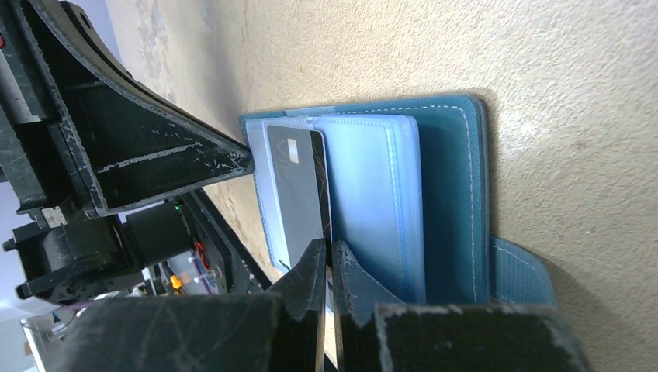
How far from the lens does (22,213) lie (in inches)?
5.56

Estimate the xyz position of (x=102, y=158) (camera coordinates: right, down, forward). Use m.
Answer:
(-0.115, -0.016, 0.164)

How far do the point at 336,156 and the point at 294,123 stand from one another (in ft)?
0.10

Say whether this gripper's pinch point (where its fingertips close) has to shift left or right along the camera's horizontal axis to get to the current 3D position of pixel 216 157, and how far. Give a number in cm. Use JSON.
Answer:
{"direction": "left", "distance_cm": 6.6}

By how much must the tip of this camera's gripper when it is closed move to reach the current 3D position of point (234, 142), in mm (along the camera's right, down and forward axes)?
(-57, -54, 48)

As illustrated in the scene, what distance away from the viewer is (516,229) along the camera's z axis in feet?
0.30

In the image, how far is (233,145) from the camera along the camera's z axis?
194 mm

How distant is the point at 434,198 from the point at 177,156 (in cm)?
14.0

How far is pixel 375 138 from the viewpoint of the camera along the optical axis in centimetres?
10.7

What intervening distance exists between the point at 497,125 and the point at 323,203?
7.8 centimetres

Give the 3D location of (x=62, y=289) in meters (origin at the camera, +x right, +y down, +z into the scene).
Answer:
(-0.244, 0.088, 0.297)

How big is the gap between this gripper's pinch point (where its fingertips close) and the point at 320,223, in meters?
0.01

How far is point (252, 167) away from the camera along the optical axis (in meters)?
0.20

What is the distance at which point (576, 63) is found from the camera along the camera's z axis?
6.9 centimetres

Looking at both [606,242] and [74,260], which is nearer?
[606,242]

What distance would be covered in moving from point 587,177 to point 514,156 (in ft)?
0.05

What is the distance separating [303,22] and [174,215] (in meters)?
0.31

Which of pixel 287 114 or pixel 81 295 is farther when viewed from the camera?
pixel 81 295

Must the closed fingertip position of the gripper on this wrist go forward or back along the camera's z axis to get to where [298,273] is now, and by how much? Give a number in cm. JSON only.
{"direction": "back", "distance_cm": 5.0}

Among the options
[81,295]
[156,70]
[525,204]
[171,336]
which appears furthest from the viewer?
[156,70]

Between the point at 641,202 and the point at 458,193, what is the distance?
0.131 ft

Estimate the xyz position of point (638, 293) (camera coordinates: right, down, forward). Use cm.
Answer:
(6.7, 2.3, 7.4)

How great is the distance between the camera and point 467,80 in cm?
8.9

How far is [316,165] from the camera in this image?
141 mm

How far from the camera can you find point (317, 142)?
0.14 m

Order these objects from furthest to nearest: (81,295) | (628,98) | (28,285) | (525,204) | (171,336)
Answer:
1. (81,295)
2. (28,285)
3. (525,204)
4. (628,98)
5. (171,336)

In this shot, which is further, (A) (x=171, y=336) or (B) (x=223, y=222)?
(B) (x=223, y=222)
